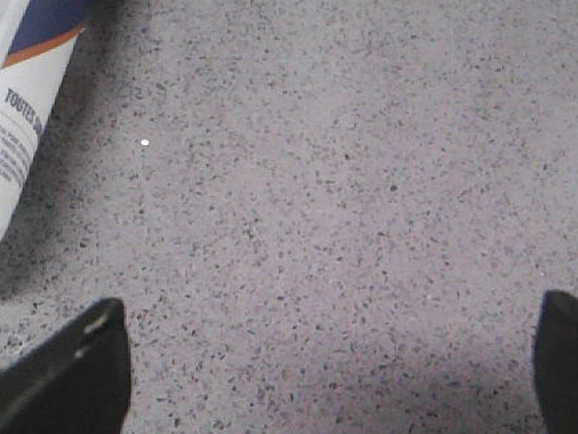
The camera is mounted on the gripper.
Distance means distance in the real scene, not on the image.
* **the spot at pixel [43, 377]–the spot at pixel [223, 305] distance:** 186 mm
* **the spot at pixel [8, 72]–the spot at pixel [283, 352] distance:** 154 mm
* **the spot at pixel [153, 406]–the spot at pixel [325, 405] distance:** 65 mm
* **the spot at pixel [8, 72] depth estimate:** 262 mm
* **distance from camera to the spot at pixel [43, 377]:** 90 mm
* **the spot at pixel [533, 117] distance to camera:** 317 mm
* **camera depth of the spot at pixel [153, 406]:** 258 mm
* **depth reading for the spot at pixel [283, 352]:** 267 mm
